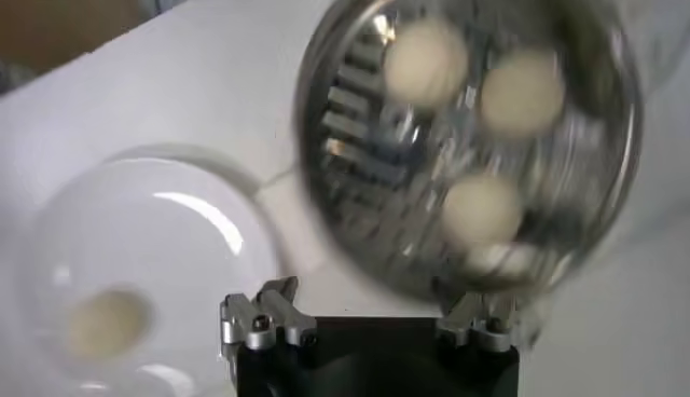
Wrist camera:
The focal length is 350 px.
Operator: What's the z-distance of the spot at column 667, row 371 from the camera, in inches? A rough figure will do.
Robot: approximately 14 in
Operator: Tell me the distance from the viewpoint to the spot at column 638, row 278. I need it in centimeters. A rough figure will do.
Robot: approximately 40 cm
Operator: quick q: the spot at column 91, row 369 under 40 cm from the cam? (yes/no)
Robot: no
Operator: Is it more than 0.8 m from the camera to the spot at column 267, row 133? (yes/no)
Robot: no
